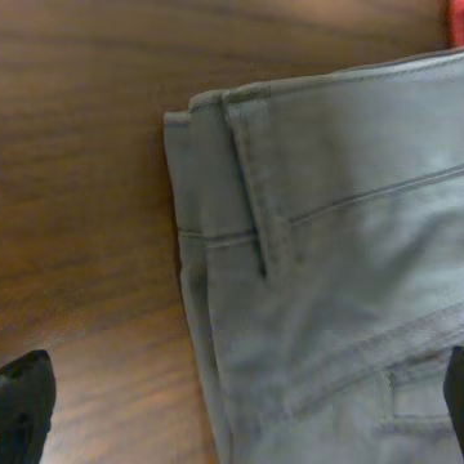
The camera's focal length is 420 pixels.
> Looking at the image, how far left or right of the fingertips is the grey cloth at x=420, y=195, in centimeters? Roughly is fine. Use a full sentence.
The left/right gap between the gripper fingers and the grey cloth at x=420, y=195 measures 6 cm to the right.
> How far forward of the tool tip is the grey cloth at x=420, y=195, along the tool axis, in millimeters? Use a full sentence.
The gripper's remaining advance to be level with the grey cloth at x=420, y=195 is 72 mm.
